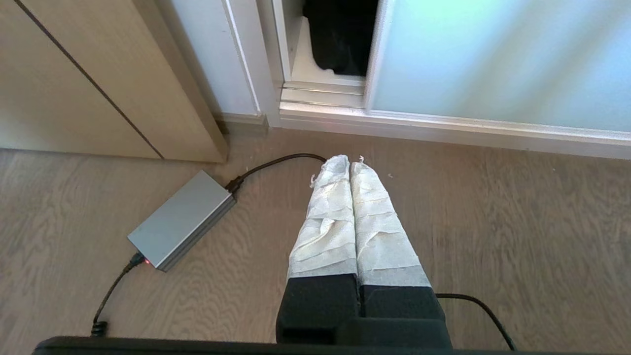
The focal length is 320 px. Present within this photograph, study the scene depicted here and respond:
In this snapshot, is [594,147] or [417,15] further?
[594,147]

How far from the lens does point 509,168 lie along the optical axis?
2.664 feet

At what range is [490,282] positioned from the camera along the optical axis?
694 mm

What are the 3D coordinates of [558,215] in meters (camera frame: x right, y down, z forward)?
(0.579, 0.078, 0.757)

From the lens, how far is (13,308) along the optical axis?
68.9 cm

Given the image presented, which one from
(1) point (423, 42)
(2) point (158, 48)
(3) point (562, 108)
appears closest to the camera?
(2) point (158, 48)

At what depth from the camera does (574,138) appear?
2.551 ft

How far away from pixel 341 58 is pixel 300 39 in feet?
0.62

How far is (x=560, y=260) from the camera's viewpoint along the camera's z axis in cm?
71.3

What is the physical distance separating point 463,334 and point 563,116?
0.55m

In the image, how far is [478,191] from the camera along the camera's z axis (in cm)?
78.7

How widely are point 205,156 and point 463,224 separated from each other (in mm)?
638

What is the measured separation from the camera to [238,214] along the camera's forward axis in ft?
2.51

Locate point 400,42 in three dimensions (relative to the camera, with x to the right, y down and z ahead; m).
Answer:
(0.155, -0.262, 0.593)

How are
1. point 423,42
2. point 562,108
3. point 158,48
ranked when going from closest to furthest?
point 158,48
point 423,42
point 562,108

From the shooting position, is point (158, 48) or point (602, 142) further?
point (602, 142)

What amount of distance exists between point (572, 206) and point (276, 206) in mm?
719

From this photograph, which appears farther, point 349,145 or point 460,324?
point 349,145

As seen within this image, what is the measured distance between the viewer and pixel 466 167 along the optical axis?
815 mm

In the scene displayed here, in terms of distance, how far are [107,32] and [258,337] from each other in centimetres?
59.3

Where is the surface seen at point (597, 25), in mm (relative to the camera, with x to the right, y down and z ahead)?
(464, -261, 523)

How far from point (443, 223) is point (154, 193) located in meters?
0.71

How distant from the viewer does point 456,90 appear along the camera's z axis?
0.70m
